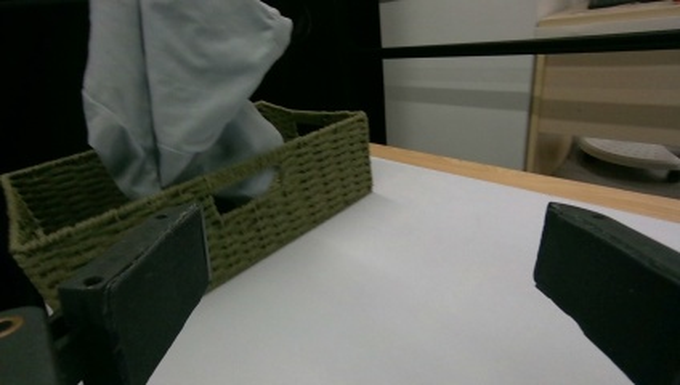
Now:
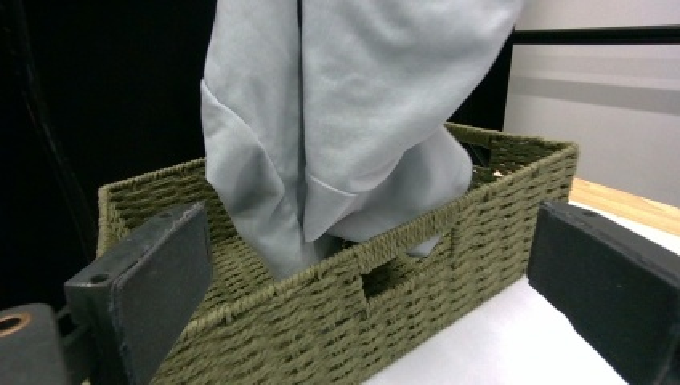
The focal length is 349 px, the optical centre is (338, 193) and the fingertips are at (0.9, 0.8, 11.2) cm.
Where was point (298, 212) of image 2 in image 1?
[156, 169]
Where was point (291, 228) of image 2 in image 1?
[153, 180]
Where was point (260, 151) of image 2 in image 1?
[123, 129]
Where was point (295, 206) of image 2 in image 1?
[154, 165]
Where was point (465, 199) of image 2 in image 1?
[282, 146]
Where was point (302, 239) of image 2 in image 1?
[161, 186]
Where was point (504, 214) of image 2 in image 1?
[317, 158]
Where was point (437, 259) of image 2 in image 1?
[270, 189]
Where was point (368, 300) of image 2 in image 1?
[221, 214]
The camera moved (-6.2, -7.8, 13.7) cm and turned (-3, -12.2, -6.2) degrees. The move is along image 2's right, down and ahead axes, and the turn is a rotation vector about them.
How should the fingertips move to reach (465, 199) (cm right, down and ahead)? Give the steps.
Match in image 1: (282, 146)
Lens distortion: small
Corrected for the turn = (282, 146) rotated by (3, 12.2, 6.2) degrees = (363, 126)
Parallax in x = 363 - 465 = -102 px
Pixels from centre = 363 - 338 = 25 px
Depth = (focal length * move right - pixels from centre * move ahead) / parallax = (349 * (-6.2) - 25 * 13.7) / (-102) = (-2163.8 - 342.5) / (-102) = -2506.3 / (-102) = 24.6 cm
Right of the camera = (x - centre x) * depth / focal length = (465 - 338) * 24.6 / 349 = 9.0 cm
Down from the camera = (y - centre y) * depth / focal length = (199 - 193) * 24.6 / 349 = 0.4 cm
Offset = (right, down, depth) - fingertips = (9.0, 0.4, 24.6) - (0.9, 0.8, 11.2) = (8.1, -0.4, 13.4) cm
Between the fingers? no
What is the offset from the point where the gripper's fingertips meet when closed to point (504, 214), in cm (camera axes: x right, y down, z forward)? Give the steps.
Match in image 1: (317, 158)
Lens distortion: small
Corrected for the turn = (317, 158) rotated by (3, 12.2, 6.2) degrees = (397, 141)
Parallax in x = 397 - 504 = -107 px
Pixels from centre = 397 - 338 = 59 px
Depth = (focal length * move right - pixels from centre * move ahead) / parallax = (349 * (-6.2) - 59 * 13.7) / (-107) = (-2163.8 - 808.3) / (-107) = -2972.1 / (-107) = 27.8 cm
Right of the camera = (x - centre x) * depth / focal length = (504 - 338) * 27.8 / 349 = 13.2 cm
Down from the camera = (y - centre y) * depth / focal length = (214 - 193) * 27.8 / 349 = 1.7 cm
Offset = (right, down, depth) - fingertips = (13.2, 1.7, 27.8) - (0.9, 0.8, 11.2) = (12.3, 0.9, 16.6) cm
Between the fingers? no
